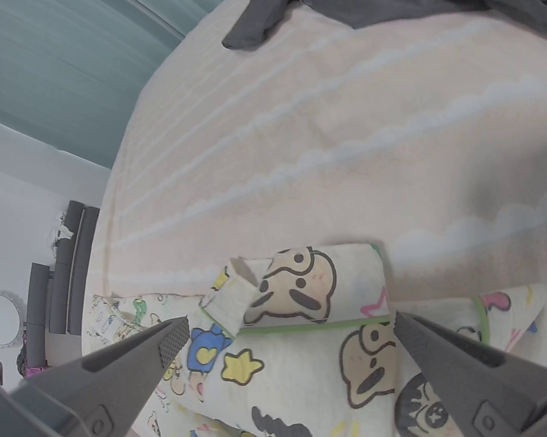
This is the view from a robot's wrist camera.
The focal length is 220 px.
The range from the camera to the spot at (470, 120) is 4 in.
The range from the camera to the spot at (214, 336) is 5 in.
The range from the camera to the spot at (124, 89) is 51 in.
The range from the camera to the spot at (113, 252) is 18 in.
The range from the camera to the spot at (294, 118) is 7 in.
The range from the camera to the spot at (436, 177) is 4 in.
